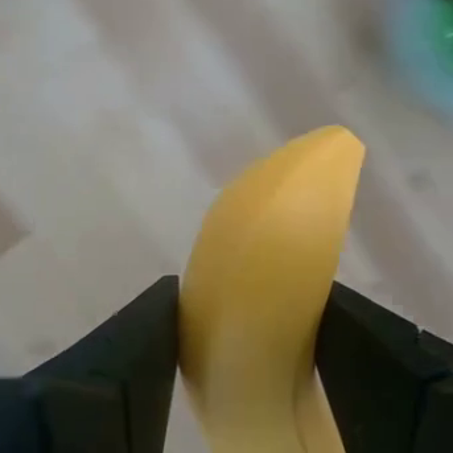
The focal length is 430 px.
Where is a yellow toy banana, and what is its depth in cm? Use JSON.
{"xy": [259, 275], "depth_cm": 8.3}
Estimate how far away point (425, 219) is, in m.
0.256
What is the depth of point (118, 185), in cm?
21.8
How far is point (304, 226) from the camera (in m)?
0.083
